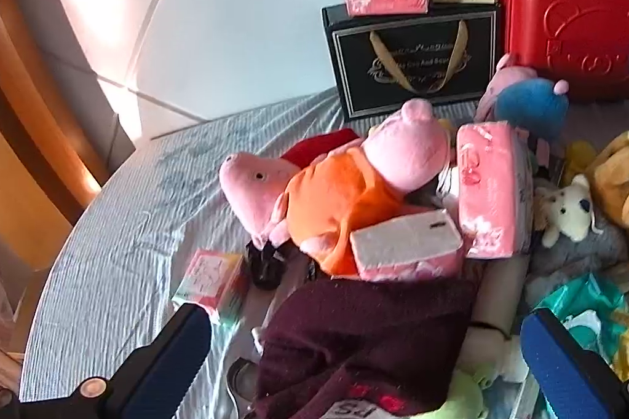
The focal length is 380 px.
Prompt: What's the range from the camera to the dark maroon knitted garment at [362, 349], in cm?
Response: About 30.3 centimeters

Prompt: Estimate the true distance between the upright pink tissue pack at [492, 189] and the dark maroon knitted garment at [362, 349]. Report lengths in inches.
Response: About 6.9 inches

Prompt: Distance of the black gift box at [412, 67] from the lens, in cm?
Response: About 58.0 centimeters

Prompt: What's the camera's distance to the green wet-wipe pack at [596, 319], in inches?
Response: About 11.0 inches

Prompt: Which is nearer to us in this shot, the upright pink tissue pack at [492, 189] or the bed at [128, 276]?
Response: The upright pink tissue pack

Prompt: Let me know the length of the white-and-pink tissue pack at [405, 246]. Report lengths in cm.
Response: About 9.2 centimeters

